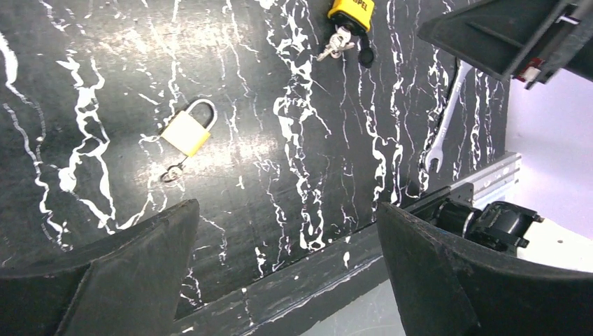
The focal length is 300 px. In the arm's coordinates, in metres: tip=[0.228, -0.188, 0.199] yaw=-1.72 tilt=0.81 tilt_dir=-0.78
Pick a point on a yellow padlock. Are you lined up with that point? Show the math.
Yellow padlock: at (186, 134)
Where the gripper would land, going straight down: (193, 150)
Offset right in the picture ~ -0.005 m
Offset up in the picture ~ 0.016 m
Picture right, in the arm's axes = (cos(yaw), sin(yaw)) = (cos(-1.72), sin(-1.72)) = (-0.149, -0.989)
Picture up, in the arm's axes = (-sin(yaw), cos(yaw)) = (0.989, -0.149)
Move = offset right * picture right + offset up * picture up = -0.005 * (-0.149, -0.989) + 0.016 * (0.989, -0.149) = (0.017, 0.003) m
Target = tip + move = (0.228, -0.188) + (0.017, 0.003) = (0.245, -0.185) m
Length of the move = sqrt(0.017**2 + 0.003**2) = 0.017 m
Lined up (within 0.02 m)? 0.017 < 0.02, so yes
